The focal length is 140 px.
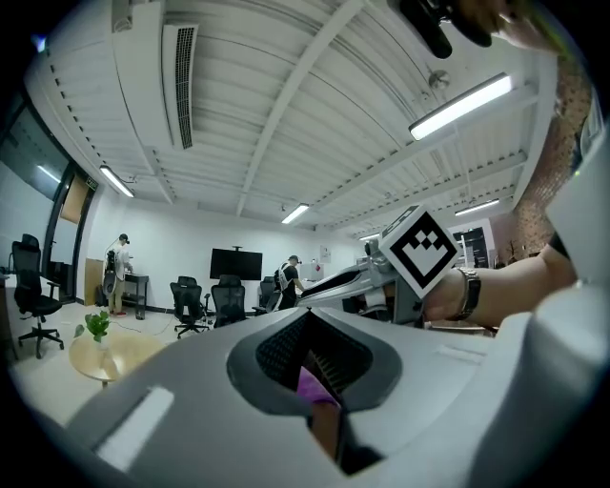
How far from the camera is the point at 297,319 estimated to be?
3.47 inches

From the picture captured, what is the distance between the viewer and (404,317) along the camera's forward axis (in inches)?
4.66

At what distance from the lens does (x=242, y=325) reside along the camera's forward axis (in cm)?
7.3

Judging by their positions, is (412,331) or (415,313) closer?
(412,331)

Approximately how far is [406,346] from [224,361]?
0.268ft

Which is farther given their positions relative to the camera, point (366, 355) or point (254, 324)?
point (254, 324)

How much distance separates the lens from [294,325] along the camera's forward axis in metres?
0.084

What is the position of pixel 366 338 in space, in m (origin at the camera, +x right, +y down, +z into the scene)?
(0.030, 0.050, 0.060)

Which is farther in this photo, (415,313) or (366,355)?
(415,313)

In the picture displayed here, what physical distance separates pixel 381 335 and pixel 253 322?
7.3 cm

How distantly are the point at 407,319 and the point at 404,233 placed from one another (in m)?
0.088

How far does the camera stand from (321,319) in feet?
0.289

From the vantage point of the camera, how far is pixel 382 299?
0.137m

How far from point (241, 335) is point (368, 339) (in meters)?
0.065

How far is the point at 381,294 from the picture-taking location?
137 mm

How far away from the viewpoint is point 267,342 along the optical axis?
6.2 centimetres

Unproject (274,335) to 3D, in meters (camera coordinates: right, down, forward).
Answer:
(-0.017, 0.052, 0.068)
